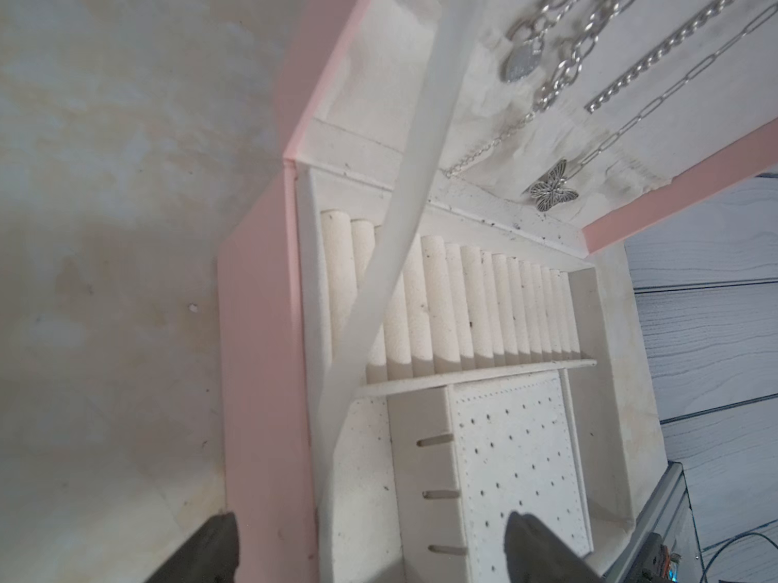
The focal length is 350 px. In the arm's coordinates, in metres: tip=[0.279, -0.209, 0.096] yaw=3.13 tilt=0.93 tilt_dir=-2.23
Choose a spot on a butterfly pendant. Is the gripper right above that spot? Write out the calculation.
Butterfly pendant: pixel (553, 190)
Spot straight below the gripper: (248, 476)
Error right in the picture ≈ 0.116 m
Error up in the picture ≈ 0.131 m
Picture right, in the arm's axes = (cos(yaw), sin(yaw)) = (cos(3.13), sin(3.13)) = (-1.000, 0.012)
Picture up, in the arm's axes = (-sin(yaw), cos(yaw)) = (-0.012, -1.000)
Move = error right × picture right + error up × picture up = 0.116 × (-1.000, 0.012) + 0.131 × (-0.012, -1.000) = (-0.118, -0.130) m
Target = tip + move = (0.279, -0.209) + (-0.118, -0.130) = (0.161, -0.339) m
Distance to move = √((-0.118)² + (-0.130)²) = 0.176 m
Lined up (within 0.02 m)? 0.176 ≥ 0.02, so no
